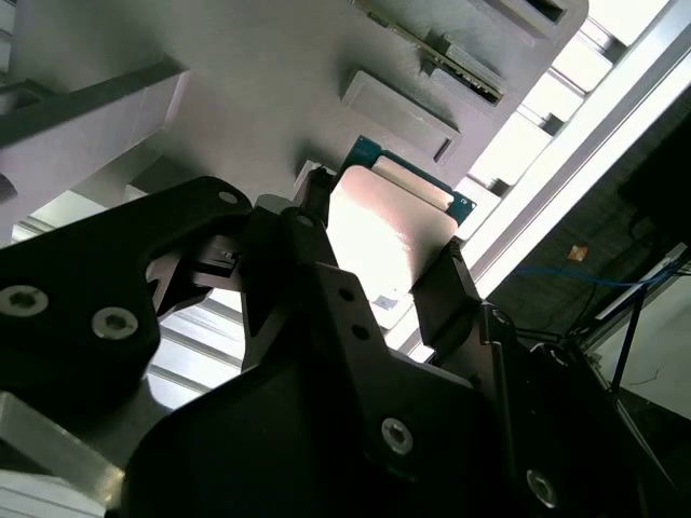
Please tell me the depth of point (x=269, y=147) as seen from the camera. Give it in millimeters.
212 mm
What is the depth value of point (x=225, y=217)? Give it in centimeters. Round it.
10 cm
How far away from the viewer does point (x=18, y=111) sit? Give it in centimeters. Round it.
11 cm
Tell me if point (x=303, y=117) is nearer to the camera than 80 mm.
No
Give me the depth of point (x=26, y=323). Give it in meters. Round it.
0.06 m
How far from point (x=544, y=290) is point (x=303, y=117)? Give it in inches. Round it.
44 in
